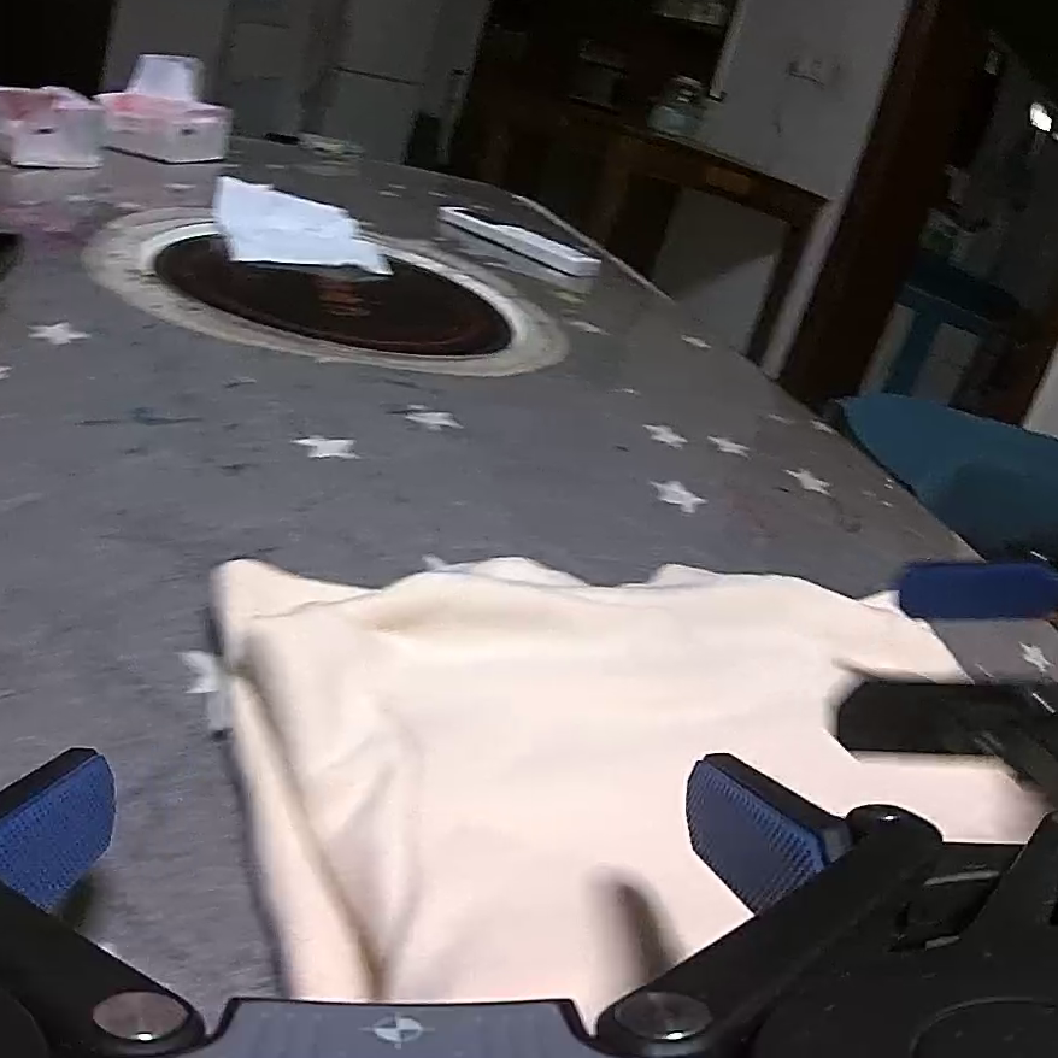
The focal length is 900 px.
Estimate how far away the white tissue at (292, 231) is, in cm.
69.2
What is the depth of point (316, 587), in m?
0.250
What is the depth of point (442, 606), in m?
0.246
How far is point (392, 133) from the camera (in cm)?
443.3
